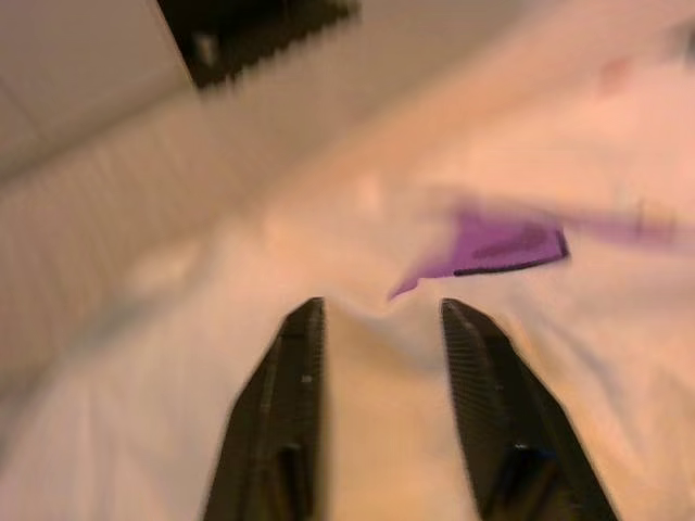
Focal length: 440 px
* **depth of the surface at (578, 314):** 11.5 cm.
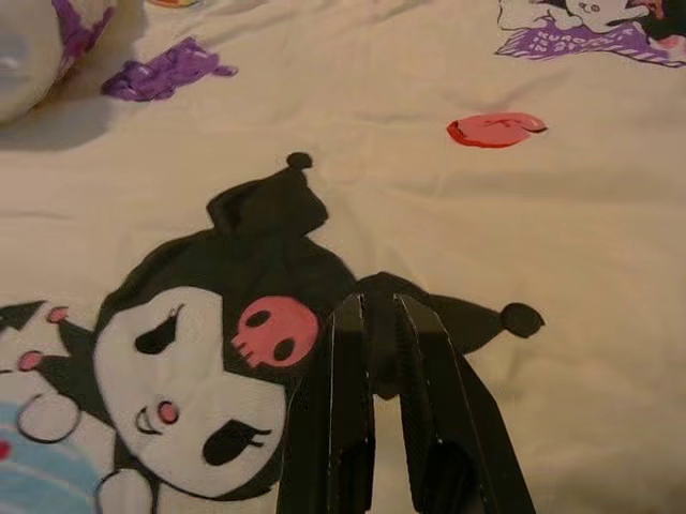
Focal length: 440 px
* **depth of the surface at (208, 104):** 36.2 cm.
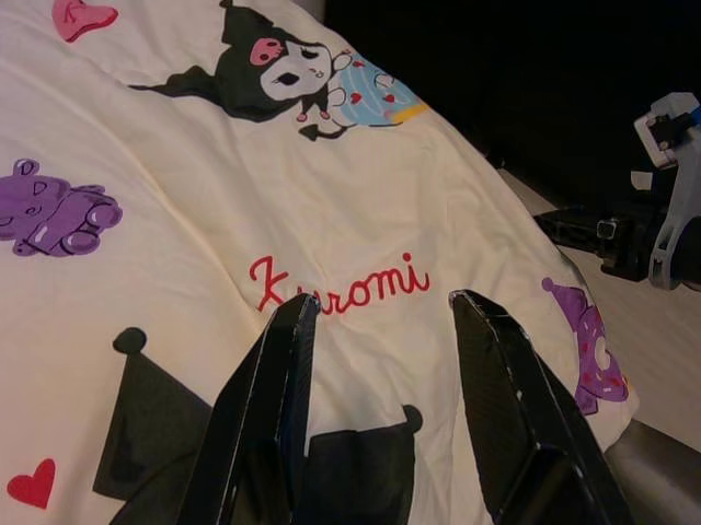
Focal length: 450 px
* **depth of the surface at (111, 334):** 28.9 cm.
